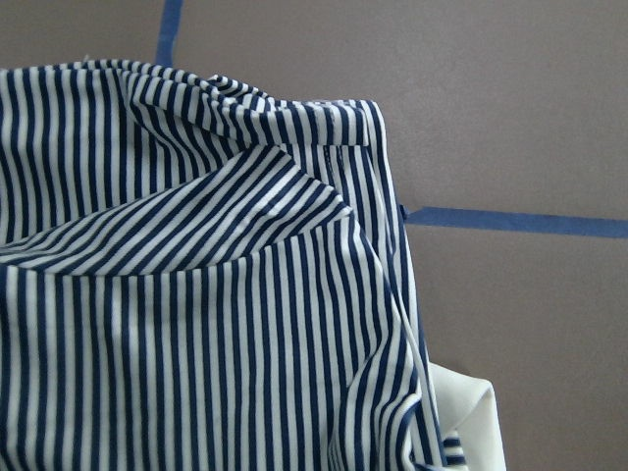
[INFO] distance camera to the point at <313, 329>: 0.192 metres
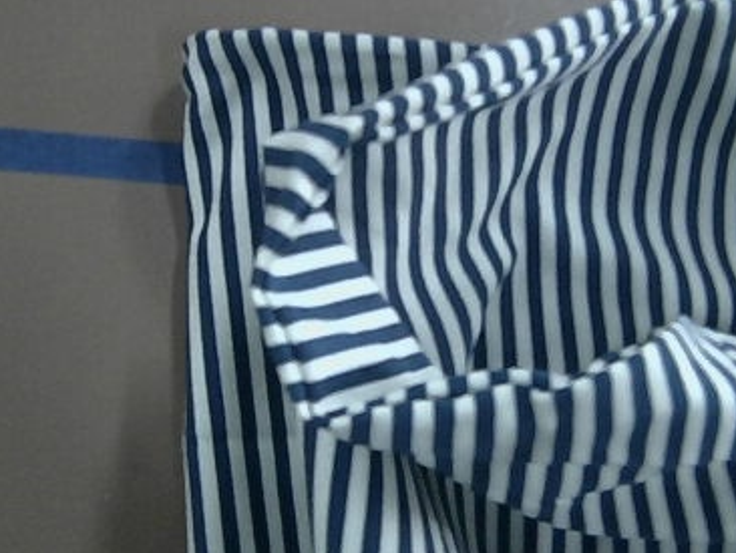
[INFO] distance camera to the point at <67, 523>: 0.188 metres
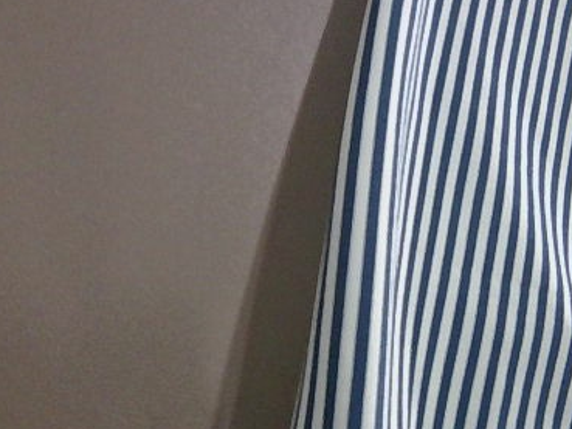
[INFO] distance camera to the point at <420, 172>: 0.206 metres
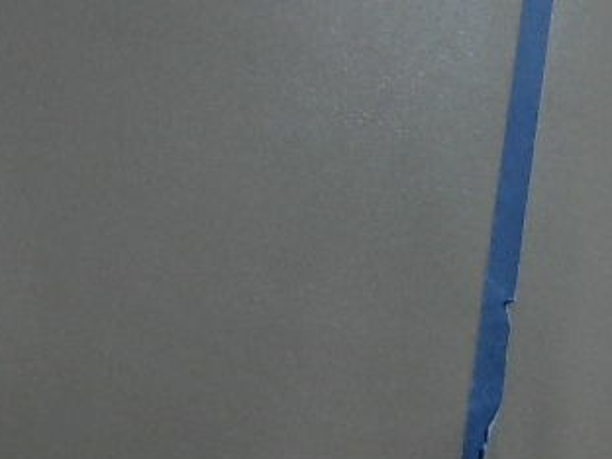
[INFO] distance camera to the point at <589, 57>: 0.311 metres
